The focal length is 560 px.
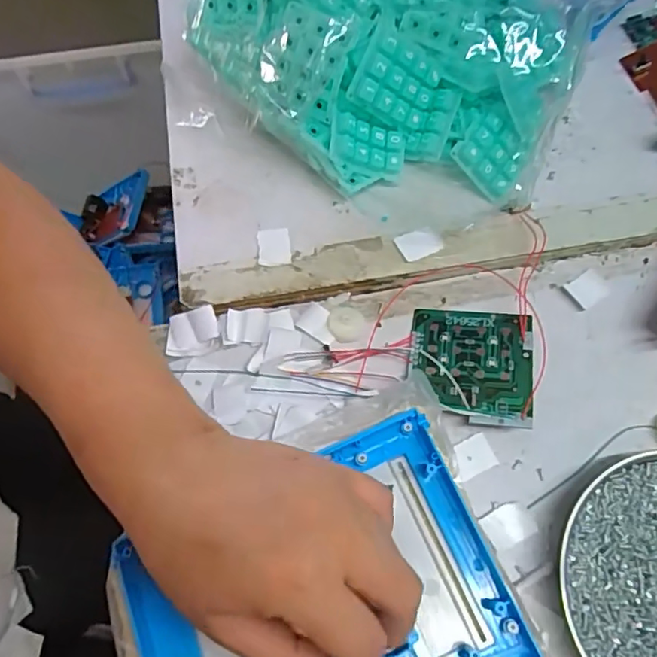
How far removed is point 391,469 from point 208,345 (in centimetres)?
14.0

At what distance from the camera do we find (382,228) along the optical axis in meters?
0.374

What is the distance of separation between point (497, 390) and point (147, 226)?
0.901 m

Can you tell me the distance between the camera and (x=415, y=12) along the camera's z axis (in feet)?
1.170

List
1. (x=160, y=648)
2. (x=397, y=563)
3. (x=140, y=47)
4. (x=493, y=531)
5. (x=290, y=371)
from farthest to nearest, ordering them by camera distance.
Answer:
(x=140, y=47) > (x=290, y=371) > (x=493, y=531) > (x=160, y=648) > (x=397, y=563)

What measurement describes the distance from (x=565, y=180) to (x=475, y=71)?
0.098 meters

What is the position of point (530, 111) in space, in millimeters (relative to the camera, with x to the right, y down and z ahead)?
(143, -153, 391)

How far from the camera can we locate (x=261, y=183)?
39.0 cm

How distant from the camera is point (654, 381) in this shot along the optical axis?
0.340m

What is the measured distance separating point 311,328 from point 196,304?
7.3 cm

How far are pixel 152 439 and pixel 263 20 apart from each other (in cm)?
27.0

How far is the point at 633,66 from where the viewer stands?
424mm

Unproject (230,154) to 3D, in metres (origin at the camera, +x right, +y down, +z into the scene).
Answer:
(-0.069, -0.123, 0.398)

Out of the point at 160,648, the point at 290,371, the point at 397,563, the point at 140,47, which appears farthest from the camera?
the point at 140,47

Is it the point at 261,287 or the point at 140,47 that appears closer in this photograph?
the point at 261,287

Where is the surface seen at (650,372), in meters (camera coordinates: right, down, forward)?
(0.199, 0.027, 0.342)

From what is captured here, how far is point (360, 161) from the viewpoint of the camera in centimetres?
36.7

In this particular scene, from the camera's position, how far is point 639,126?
0.403 meters

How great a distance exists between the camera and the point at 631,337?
352 mm

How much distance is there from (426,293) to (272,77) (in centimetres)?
16.9

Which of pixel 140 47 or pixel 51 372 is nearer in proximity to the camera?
pixel 51 372

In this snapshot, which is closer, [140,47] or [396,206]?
[396,206]

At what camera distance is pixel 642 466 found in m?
0.304
